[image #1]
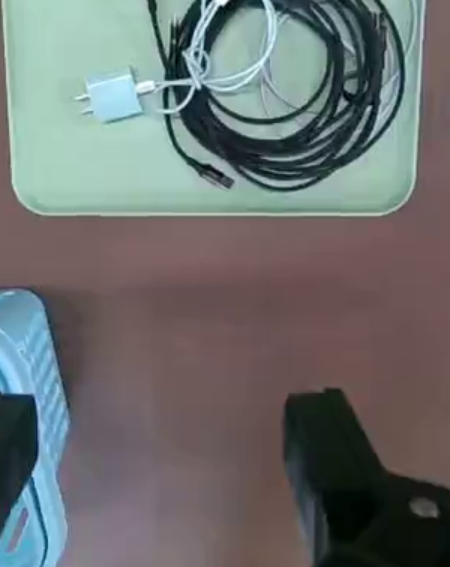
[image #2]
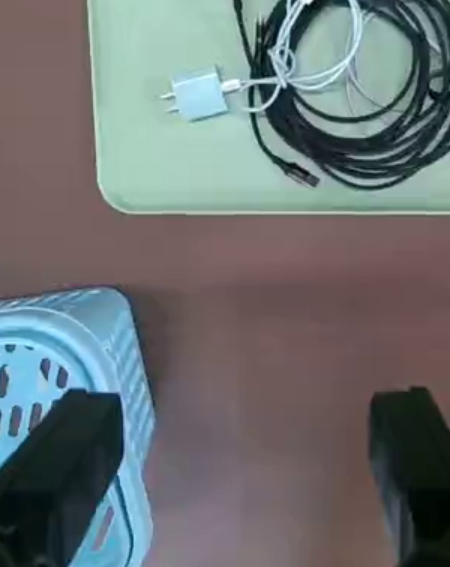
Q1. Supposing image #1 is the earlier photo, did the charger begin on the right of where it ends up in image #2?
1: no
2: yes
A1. 1

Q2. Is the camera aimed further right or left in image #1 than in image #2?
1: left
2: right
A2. 2

